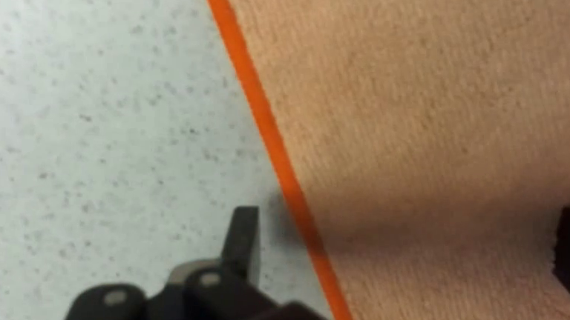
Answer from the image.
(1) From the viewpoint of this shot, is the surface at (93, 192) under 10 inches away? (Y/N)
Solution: Y
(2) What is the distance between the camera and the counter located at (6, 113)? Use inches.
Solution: 6.9
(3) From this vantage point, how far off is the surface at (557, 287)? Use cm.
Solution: 16.7
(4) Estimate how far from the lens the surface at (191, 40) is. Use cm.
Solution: 15.7
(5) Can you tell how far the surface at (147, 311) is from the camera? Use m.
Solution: 0.113
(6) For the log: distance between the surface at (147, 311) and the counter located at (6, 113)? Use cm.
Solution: 9.8
